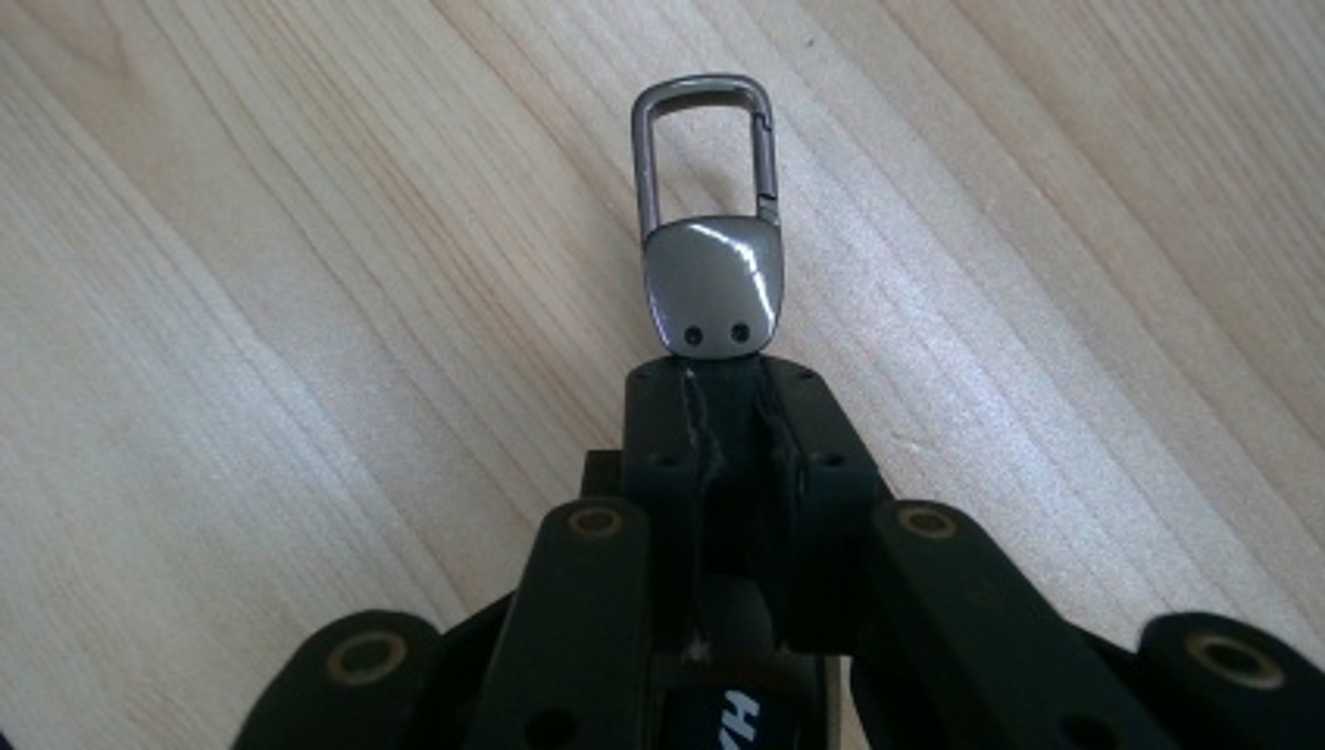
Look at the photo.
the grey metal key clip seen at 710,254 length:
4 centimetres
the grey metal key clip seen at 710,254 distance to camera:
8 centimetres
